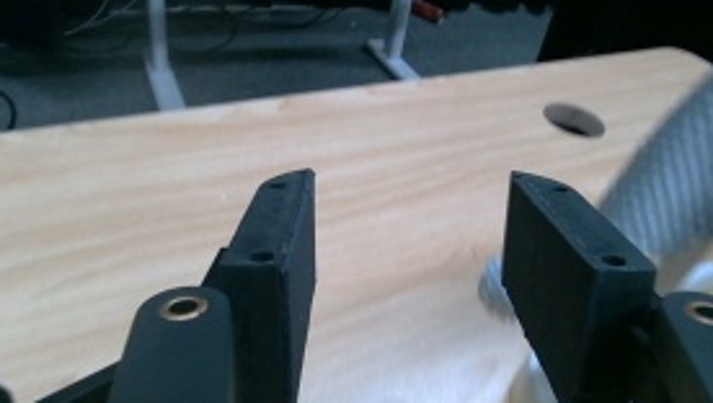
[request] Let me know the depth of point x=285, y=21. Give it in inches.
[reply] 78.0
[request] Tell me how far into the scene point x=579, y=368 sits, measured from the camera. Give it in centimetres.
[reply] 7.9
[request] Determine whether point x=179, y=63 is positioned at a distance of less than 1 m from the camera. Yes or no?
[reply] No
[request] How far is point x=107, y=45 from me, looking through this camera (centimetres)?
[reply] 167.1
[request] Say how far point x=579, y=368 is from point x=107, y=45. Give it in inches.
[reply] 72.5
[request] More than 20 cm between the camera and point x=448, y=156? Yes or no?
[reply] Yes
